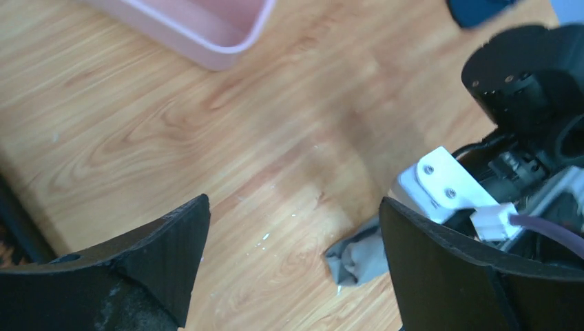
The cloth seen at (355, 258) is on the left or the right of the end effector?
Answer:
right
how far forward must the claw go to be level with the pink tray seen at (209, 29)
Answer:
223 millimeters
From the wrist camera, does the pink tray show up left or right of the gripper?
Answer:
left
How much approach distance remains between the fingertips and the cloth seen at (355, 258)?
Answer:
48 millimeters
